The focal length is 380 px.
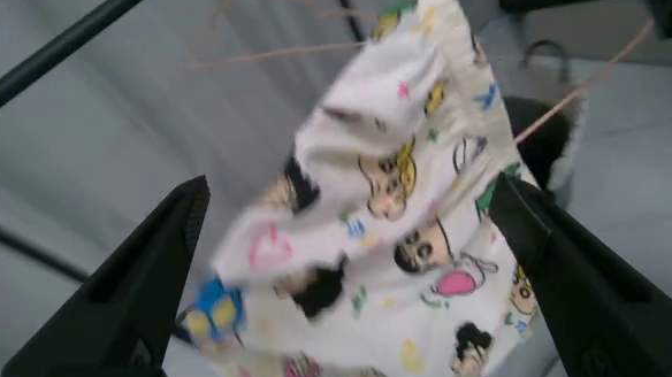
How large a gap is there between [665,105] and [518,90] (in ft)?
2.00

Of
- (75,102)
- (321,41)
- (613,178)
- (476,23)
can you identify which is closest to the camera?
(75,102)

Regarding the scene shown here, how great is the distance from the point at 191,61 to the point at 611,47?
156.5 cm

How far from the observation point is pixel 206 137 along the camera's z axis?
1353mm

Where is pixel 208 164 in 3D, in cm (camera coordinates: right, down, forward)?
(-47.9, -8.8, 139.3)

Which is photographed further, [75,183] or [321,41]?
[321,41]

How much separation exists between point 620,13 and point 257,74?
52.39 inches

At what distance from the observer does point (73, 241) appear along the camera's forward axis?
1.17 meters

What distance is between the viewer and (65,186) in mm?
1122

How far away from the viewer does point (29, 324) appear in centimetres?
118.4

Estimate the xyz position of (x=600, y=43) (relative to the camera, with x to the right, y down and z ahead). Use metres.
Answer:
(1.030, -0.569, 1.499)

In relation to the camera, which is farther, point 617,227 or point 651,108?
point 651,108

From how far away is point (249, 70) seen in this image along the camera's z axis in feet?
4.44

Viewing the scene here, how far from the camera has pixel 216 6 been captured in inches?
47.21

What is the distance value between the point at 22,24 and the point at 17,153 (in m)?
0.35

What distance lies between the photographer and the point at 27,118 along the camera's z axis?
1000mm

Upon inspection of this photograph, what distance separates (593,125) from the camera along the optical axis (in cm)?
136.2

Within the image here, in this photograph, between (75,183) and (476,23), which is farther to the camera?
(476,23)

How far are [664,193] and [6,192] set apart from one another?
6.266ft

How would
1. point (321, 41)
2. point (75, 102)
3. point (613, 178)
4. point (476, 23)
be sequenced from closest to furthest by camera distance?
point (75, 102) < point (613, 178) < point (321, 41) < point (476, 23)

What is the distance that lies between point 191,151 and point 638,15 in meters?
1.65

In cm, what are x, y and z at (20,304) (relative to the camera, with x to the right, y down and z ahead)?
(-102.6, 37.6, 115.2)

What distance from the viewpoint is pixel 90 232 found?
1198 millimetres
